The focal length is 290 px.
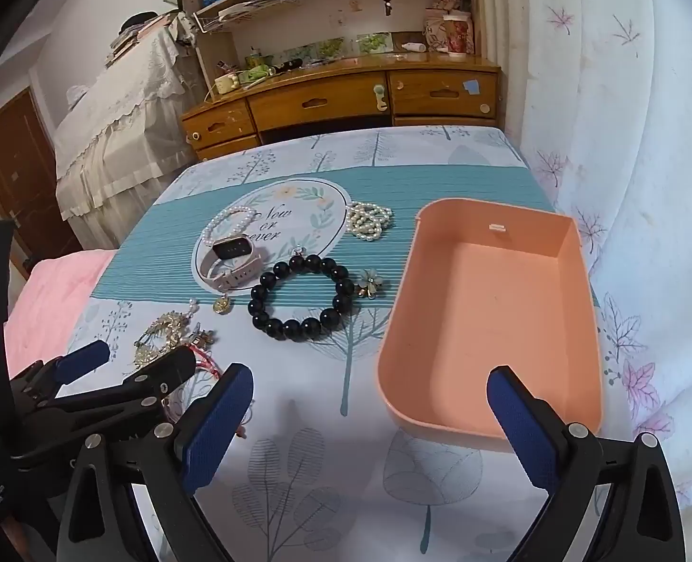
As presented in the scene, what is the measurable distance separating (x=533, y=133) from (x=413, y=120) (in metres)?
0.430

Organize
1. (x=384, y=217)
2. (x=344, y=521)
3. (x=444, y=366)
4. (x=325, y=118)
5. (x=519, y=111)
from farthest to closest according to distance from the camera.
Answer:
(x=325, y=118)
(x=519, y=111)
(x=384, y=217)
(x=444, y=366)
(x=344, y=521)

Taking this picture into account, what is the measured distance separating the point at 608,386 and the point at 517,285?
0.112 m

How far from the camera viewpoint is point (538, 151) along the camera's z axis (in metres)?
0.509

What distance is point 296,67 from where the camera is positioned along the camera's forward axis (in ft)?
3.386

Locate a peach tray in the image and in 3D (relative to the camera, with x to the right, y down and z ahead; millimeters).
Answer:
(494, 323), at (107, 31, 190)

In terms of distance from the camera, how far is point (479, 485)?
125 millimetres

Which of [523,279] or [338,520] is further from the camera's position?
[523,279]

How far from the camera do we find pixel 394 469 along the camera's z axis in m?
0.145

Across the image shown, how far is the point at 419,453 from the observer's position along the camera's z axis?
14.8 cm

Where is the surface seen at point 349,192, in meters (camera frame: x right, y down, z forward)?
(0.003, -0.107, 0.341)

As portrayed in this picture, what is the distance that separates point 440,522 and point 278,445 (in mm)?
114

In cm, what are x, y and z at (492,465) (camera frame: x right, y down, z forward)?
(8.5, 11.0, 13.1)

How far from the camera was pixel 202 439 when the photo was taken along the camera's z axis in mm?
65

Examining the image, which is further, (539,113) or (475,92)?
(475,92)

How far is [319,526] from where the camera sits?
12.8 centimetres

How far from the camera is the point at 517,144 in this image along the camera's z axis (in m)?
0.568

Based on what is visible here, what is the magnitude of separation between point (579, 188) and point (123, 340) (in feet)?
2.268
